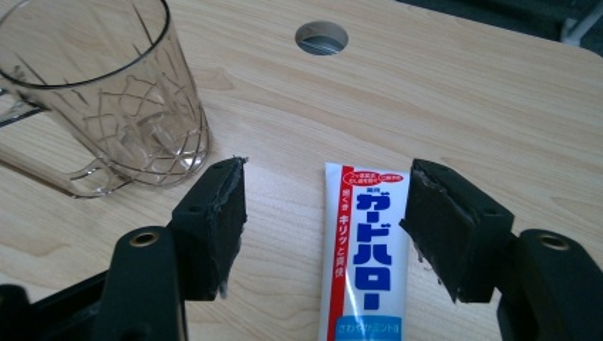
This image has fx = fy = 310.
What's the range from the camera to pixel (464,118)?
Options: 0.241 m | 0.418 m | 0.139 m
0.241 m
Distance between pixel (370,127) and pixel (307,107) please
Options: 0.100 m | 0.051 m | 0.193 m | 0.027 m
0.051 m
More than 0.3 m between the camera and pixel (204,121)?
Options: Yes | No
No
